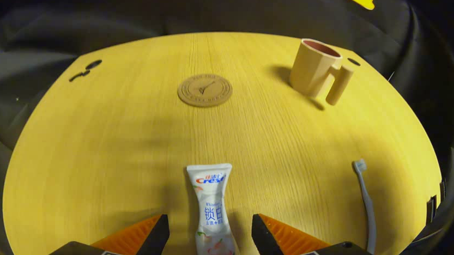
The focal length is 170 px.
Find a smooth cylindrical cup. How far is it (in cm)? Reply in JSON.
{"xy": [319, 59], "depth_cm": 19.6}
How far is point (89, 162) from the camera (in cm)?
20.1
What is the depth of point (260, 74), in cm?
32.0
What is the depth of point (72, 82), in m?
0.324
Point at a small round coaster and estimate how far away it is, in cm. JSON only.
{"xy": [205, 87], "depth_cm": 28.2}
